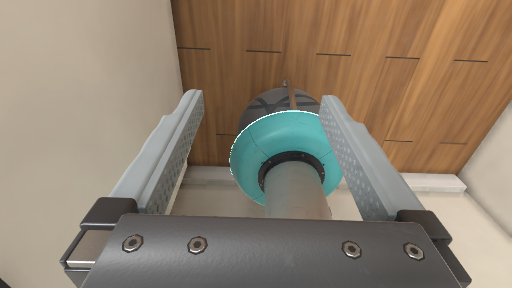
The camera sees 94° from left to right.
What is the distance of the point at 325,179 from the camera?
2.297 ft

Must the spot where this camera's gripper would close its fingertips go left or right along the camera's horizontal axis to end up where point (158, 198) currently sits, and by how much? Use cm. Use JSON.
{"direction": "left", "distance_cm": 4.0}

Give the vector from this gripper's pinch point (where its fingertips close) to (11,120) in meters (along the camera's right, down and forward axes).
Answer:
(-0.289, 0.001, 0.112)

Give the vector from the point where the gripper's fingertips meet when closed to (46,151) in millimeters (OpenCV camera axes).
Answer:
(-292, 38, 161)

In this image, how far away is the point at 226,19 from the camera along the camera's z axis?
0.814m

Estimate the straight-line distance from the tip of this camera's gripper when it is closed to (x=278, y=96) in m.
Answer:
0.612

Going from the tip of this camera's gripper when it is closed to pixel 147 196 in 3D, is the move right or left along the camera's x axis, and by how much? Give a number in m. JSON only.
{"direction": "left", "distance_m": 0.042}

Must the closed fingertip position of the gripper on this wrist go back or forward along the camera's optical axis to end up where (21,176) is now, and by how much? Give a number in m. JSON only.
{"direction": "forward", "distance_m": 0.126}

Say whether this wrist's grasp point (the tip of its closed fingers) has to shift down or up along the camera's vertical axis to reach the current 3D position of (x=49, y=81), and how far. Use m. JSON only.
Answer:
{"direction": "up", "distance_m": 0.058}

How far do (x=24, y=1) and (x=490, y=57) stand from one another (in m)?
1.307

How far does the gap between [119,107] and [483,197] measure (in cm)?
148.4

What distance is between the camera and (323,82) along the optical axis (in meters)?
0.942

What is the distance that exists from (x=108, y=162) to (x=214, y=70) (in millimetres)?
562

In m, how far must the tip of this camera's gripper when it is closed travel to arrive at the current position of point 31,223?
0.352

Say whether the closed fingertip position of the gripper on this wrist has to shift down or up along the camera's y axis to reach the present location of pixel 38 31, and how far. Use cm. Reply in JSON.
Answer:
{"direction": "up", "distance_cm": 11.7}

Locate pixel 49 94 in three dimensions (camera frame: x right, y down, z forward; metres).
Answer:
(-0.285, -0.068, 0.328)

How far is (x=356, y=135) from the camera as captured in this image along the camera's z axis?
0.390 feet

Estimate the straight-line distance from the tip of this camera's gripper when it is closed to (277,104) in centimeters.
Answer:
58.4

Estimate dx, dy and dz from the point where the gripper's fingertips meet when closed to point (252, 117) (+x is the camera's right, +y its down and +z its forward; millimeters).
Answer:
(-16, -57, 599)

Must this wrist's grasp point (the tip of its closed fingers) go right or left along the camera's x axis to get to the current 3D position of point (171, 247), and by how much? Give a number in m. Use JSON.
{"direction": "left", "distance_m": 0.024}
